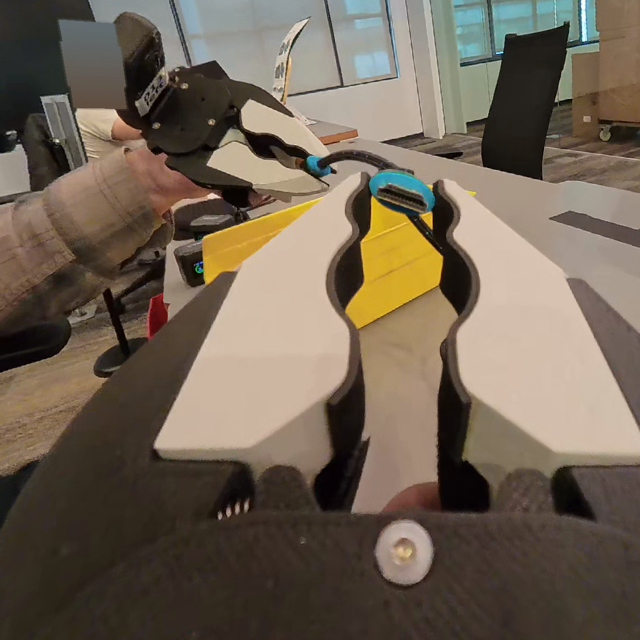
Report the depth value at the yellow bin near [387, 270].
517 millimetres
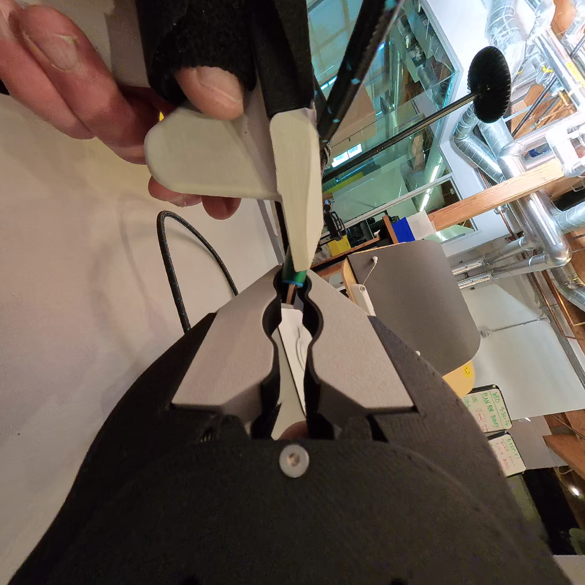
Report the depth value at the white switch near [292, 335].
534 millimetres
